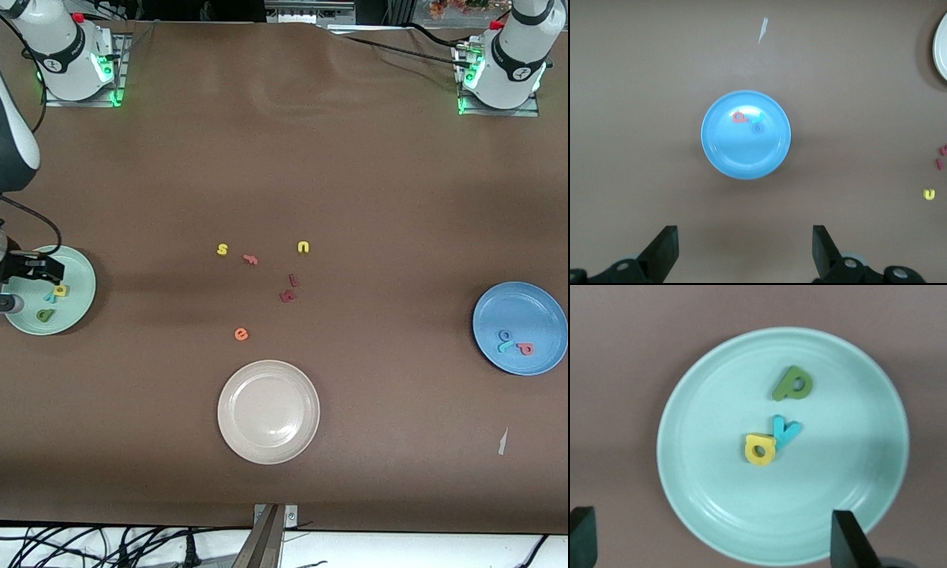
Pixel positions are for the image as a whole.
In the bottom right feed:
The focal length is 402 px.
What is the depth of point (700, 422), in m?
0.327
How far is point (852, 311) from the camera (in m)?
0.323
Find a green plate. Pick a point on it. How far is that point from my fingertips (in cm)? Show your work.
Where the fingertips would meet: at (716, 518), depth ≈ 16.4 cm
Green plate: at (824, 487), depth ≈ 34.7 cm
Ahead = object depth - fingertip depth = 34.7 - 16.4 = 18.3 cm
Right of the fingertips ≈ 8.1 cm
Down from the fingertips ≈ 4.0 cm
Straight-line distance = √(ahead² + right² + down²) = √(18.3² + 8.1² + 4.0²) = 20.4 cm
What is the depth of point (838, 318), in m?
0.324
